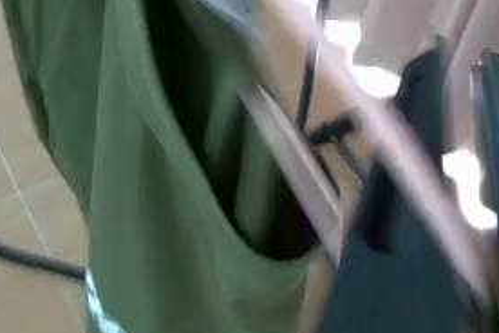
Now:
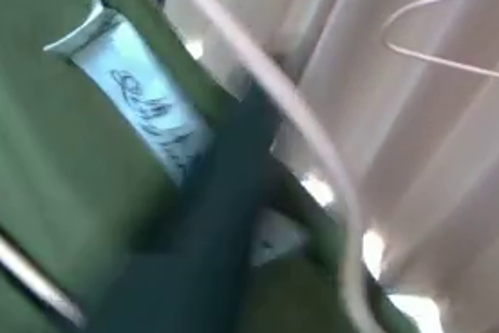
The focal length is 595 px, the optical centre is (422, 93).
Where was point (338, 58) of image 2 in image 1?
[494, 25]
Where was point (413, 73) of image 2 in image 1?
out of view
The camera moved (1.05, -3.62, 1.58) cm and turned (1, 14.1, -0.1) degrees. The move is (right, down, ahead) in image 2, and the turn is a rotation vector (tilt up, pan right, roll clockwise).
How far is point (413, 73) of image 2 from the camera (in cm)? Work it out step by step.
Same point in image 1: out of view, so can't triangulate
Depth ≈ 83.4 cm
